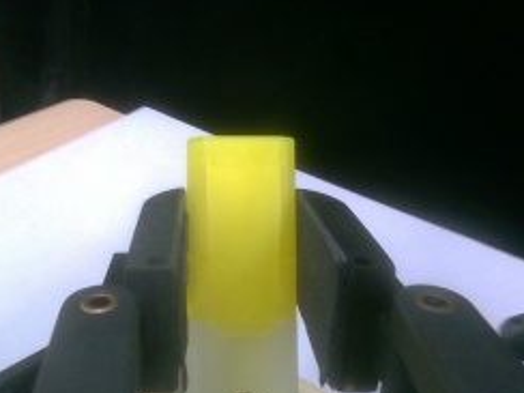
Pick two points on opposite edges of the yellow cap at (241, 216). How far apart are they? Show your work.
Physical span ≈ 3.6 cm
Endpoints: (241, 138), (241, 333)
Apparent span = 333 - 138 = 195 px
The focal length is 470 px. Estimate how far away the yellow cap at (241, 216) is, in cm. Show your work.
Depth = focal length × physical span / apparent span = 470 × 3.6 / 195 = 8.7 cm
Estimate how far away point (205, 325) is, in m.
0.085
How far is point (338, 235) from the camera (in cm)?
7.8
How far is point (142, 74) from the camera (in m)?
1.154
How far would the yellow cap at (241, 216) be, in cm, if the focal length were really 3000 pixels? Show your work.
Depth = focal length × physical span / apparent span = 3000 × 3.6 / 195 = 55.4 cm
